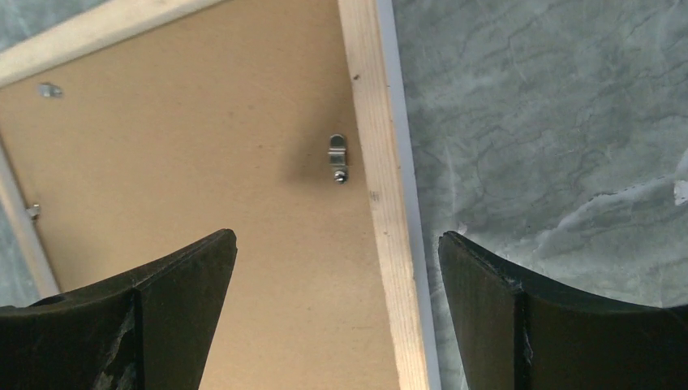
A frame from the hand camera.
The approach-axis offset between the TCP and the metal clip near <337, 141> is 1.8 inches.
